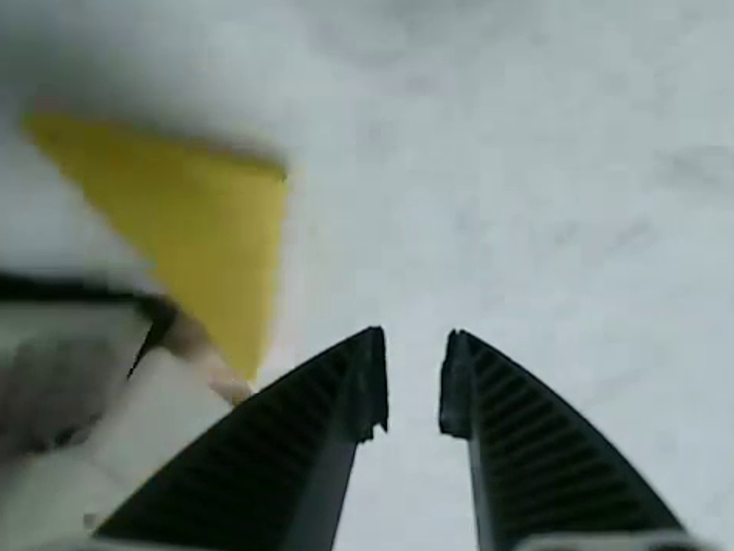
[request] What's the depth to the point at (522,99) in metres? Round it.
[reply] 0.17 m
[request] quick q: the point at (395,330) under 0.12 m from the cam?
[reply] no
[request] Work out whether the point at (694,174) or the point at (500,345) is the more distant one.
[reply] the point at (500,345)
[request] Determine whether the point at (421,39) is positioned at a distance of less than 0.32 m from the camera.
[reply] yes
